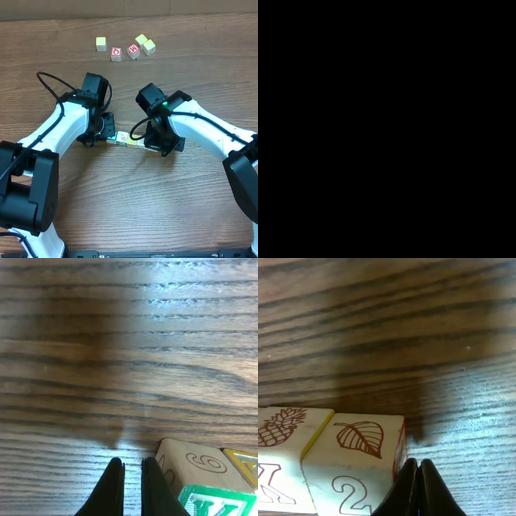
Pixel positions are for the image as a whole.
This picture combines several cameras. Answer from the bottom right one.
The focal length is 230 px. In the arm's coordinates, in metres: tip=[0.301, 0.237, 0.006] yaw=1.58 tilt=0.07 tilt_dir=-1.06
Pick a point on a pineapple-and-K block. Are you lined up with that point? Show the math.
Pineapple-and-K block: pixel (270, 451)
Going straight down, the gripper lands at: (418, 449)
Gap right in the picture ≈ -0.049 m
Gap up in the picture ≈ 0.017 m
Picture right, in the arm's axes = (cos(yaw), sin(yaw)) = (cos(1.58), sin(1.58)) = (-0.009, 1.000)
Picture up, in the arm's axes = (-sin(yaw), cos(yaw)) = (-1.000, -0.009)
Move = gap right * picture right + gap up * picture up = -0.049 * (-0.009, 1.000) + 0.017 * (-1.000, -0.009) = (-0.017, -0.049) m
New position = tip + move = (0.301, 0.237) + (-0.017, -0.049) = (0.284, 0.188) m
Distance to move = sqrt((-0.017)^2 + (-0.049)^2) = 0.052 m
Lined up (within 0.02 m)? 0.052 >= 0.02, so no
